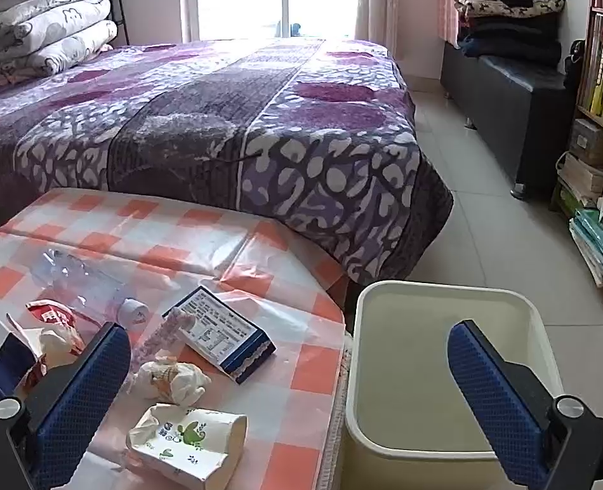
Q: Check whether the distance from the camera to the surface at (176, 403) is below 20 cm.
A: no
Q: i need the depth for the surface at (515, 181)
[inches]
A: 44.2 in
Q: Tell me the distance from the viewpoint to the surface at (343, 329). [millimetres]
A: 418 mm
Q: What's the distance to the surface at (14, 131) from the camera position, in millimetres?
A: 716 mm
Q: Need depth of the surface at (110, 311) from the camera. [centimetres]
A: 39.3 cm
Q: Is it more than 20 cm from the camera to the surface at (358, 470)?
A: yes
